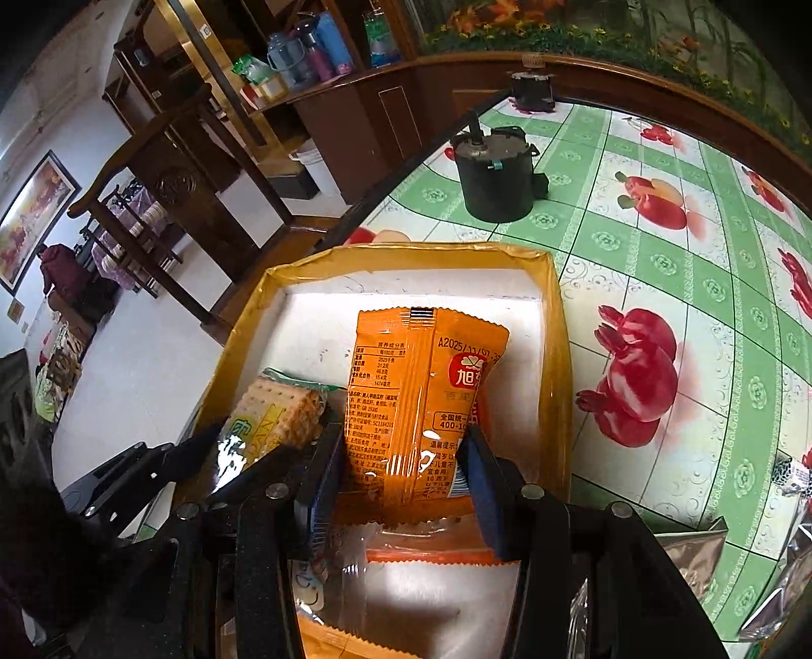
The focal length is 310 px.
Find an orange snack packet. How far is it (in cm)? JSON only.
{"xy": [421, 362], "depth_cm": 11.3}
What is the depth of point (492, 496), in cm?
7.6
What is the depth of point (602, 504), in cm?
11.4
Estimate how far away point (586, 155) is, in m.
0.234
